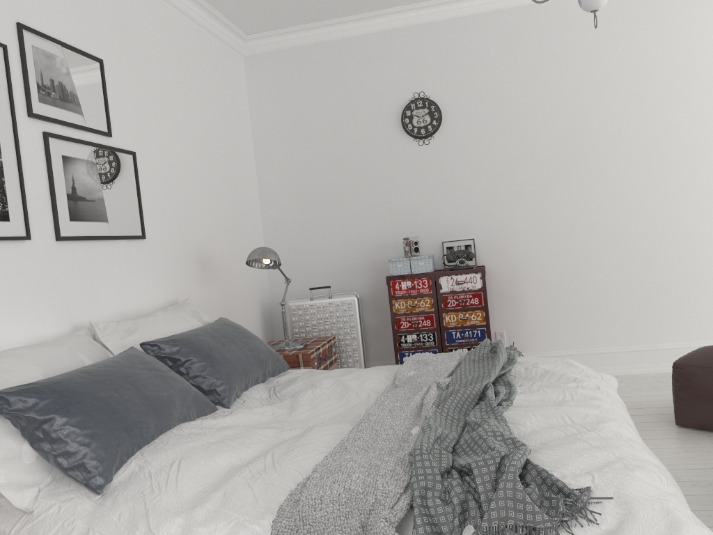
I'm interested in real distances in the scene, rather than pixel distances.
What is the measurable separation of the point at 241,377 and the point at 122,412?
86 cm

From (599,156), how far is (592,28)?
955mm

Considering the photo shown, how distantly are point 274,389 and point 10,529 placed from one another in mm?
1373

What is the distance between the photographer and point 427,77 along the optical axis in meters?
4.92

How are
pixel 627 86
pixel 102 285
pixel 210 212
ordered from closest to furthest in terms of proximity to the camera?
pixel 102 285
pixel 210 212
pixel 627 86

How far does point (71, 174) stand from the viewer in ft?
9.48

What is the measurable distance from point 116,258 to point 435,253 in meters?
2.60

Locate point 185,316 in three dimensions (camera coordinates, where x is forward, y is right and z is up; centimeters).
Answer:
(326, -90, -26)

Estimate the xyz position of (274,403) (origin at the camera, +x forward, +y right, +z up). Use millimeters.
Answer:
(2741, -363, -604)

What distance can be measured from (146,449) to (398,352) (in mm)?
2942

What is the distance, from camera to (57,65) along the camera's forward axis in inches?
113

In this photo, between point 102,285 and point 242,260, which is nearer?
point 102,285

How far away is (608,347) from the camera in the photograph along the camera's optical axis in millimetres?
4748

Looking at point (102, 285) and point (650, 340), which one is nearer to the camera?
point (102, 285)

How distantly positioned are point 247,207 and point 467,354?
251cm

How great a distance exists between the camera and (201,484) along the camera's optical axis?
1883mm

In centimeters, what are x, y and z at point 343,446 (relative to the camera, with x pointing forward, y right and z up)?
(198, -4, -57)

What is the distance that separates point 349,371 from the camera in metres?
3.13

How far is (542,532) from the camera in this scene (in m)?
1.46

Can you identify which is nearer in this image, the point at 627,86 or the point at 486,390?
the point at 486,390

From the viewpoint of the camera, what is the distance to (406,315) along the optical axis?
478 centimetres

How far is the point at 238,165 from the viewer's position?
4.90 meters

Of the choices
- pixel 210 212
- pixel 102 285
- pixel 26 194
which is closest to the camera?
pixel 26 194
